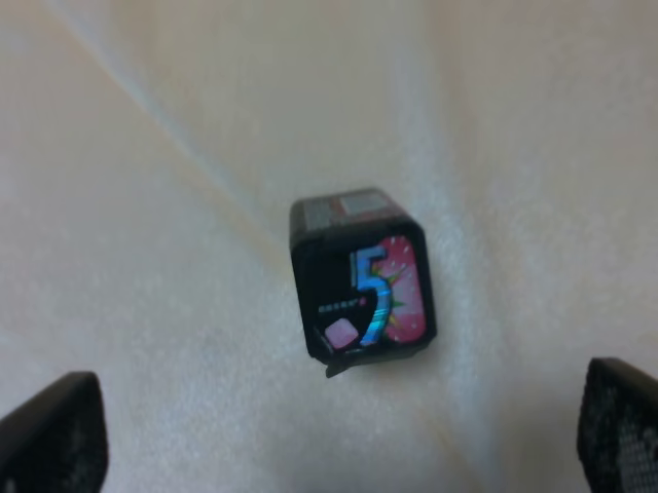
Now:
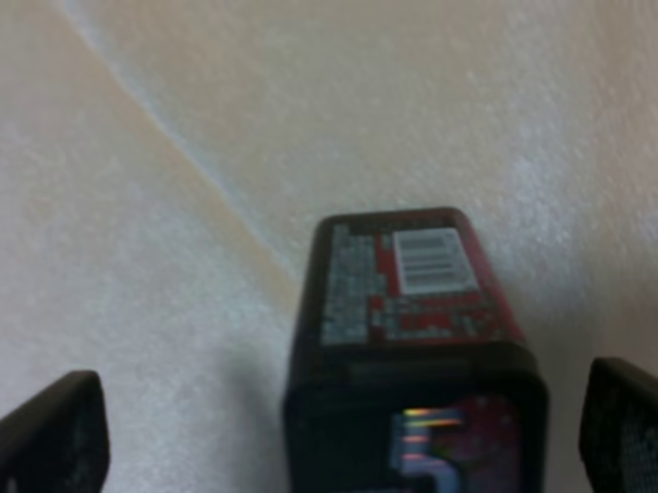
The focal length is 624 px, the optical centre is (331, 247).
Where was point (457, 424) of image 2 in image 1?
[382, 255]
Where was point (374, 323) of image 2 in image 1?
[334, 222]
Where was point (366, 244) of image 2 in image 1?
[324, 203]
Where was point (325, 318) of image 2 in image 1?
[307, 225]
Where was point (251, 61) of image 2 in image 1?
[240, 108]
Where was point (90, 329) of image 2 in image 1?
[140, 302]
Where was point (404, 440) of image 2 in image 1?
[357, 268]
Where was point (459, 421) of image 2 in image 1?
[383, 253]
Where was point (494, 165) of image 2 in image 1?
[396, 159]
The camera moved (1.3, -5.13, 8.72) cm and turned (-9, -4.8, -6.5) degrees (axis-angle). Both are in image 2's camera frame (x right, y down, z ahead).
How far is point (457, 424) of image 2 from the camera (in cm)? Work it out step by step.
Same point in image 1: (382, 255)
Lens distortion: small
With the camera's turn undone = (382, 255) rotated by (9, 4.8, 6.5) degrees = (440, 165)
Disparity in y = 165 - 424 = -259 px
Pixels from centre = 165 - 247 = -82 px
Depth = (focal length * move down - pixels from centre * move ahead) / disparity = (624 * (-5.13) - (-82) * 8.72) / (-259) = (-3201.12 - (-715.04)) / (-259) = -2486.08 / (-259) = 9.6 cm
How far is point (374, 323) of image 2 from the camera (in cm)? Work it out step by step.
Same point in image 1: (334, 222)
Lens distortion: small
With the camera's turn undone = (334, 222) rotated by (9, 4.8, 6.5) degrees = (396, 126)
Disparity in y = 126 - 323 = -197 px
Pixels from centre = 126 - 247 = -121 px
Depth = (focal length * move down - pixels from centre * move ahead) / disparity = (624 * (-5.13) - (-121) * 8.72) / (-197) = (-3201.12 - (-1055.12)) / (-197) = -2146 / (-197) = 10.9 cm
